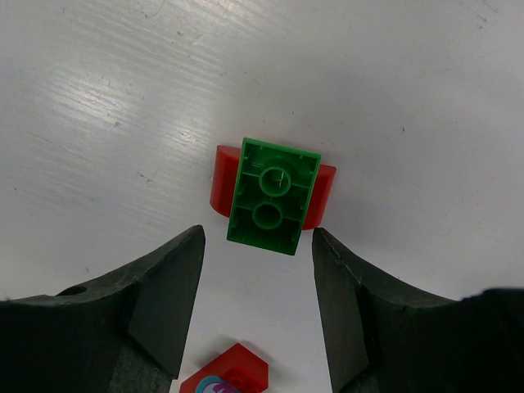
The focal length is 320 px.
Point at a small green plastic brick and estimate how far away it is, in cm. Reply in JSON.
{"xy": [277, 175], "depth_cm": 13.4}
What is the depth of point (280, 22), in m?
0.145
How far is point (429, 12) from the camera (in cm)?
14.3
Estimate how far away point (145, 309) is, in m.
0.083
